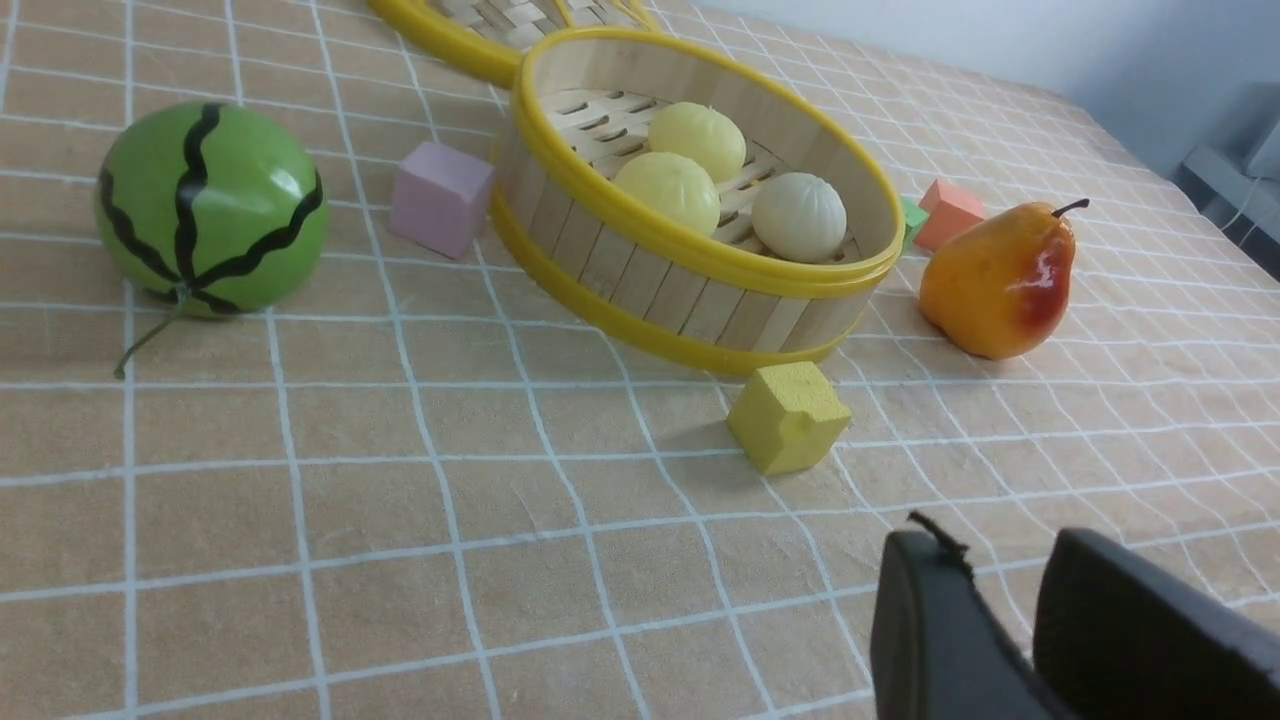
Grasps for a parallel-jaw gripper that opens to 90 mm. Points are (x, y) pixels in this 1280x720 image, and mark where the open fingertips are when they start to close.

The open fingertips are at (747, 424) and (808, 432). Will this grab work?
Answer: No

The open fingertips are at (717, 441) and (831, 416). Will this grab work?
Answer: Yes

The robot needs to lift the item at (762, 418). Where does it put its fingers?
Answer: [[702, 421], [849, 436]]

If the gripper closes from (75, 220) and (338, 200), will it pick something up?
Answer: Yes

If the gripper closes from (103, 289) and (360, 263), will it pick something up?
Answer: No

